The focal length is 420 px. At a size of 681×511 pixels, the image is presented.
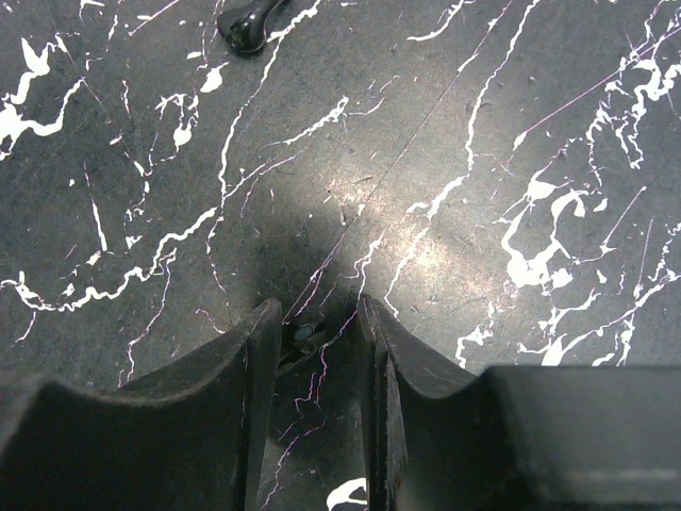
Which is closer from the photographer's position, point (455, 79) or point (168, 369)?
point (168, 369)

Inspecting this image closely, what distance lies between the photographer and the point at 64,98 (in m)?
0.15

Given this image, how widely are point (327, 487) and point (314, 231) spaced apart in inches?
3.81

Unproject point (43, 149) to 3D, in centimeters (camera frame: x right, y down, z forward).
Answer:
(-10.7, -3.9, 14.8)

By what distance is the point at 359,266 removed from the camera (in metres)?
0.15

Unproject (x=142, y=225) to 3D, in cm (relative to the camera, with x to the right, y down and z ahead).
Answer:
(-7.2, -1.2, 15.0)

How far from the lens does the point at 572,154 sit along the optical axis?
15.3 centimetres

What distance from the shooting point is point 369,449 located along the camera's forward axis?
11.2 centimetres

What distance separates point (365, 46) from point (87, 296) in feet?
0.44

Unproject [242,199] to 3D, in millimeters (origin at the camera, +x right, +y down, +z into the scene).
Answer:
(-36, -22, 151)

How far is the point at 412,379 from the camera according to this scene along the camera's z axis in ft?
0.24

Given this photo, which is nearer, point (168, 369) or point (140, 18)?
point (168, 369)

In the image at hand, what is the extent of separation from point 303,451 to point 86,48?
166 millimetres

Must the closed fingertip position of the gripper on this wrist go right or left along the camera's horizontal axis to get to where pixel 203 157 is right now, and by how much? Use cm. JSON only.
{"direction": "left", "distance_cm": 4.1}

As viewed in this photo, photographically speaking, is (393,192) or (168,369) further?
(393,192)

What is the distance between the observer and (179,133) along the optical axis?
14.9 centimetres

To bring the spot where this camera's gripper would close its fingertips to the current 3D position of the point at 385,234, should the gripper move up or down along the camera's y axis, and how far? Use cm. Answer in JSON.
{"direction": "up", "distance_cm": 2.6}

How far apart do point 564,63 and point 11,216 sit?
0.682ft

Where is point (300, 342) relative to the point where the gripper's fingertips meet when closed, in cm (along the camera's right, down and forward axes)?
(-0.7, 1.3, 0.4)

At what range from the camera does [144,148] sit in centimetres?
14.9

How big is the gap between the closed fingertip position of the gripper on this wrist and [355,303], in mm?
14

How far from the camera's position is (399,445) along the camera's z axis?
66 mm

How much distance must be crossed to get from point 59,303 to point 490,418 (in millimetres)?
163

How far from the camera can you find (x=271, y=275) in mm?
153

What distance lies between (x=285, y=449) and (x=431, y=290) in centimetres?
8.1
